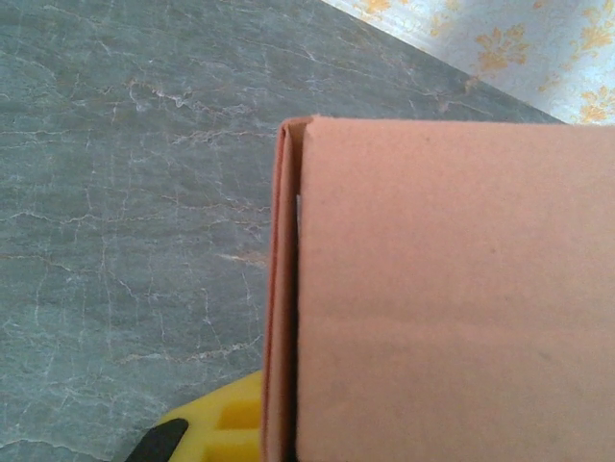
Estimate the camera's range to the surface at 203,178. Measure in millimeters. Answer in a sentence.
Seen from the camera, the surface at 203,178 lies at a depth of 228 mm.
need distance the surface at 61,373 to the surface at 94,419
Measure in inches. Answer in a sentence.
The Euclidean distance from the surface at 61,373 to the surface at 94,419 measures 0.9 in.
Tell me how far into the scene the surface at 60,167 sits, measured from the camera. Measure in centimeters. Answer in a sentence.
Measured from the camera, the surface at 60,167 is 19.9 cm away.
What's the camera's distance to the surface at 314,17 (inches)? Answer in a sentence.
From where the picture was taken, the surface at 314,17 is about 14.3 in away.
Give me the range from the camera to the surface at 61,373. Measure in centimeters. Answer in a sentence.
The depth of the surface at 61,373 is 15.5 cm.
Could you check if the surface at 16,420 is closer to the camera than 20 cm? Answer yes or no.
yes
